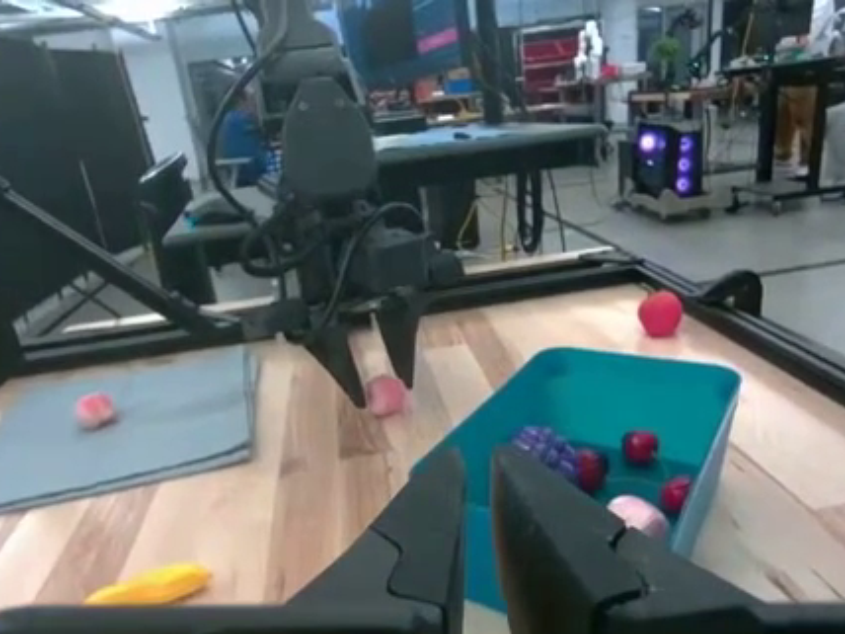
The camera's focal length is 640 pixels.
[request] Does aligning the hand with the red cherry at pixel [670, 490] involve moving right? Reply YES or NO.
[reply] YES
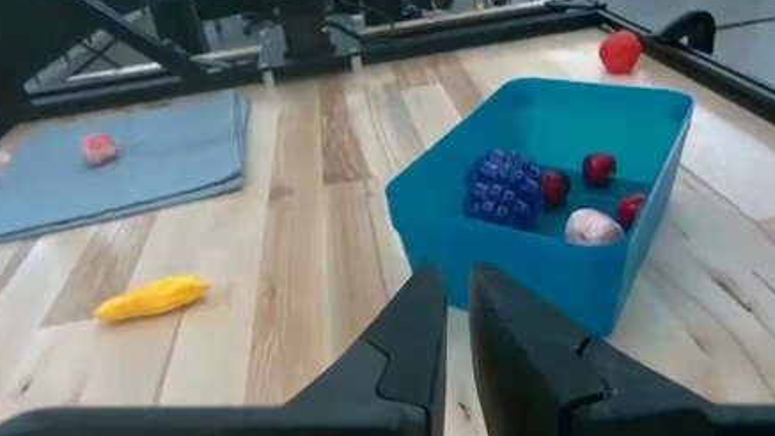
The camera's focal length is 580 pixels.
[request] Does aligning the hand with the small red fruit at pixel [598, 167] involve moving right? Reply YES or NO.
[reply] YES
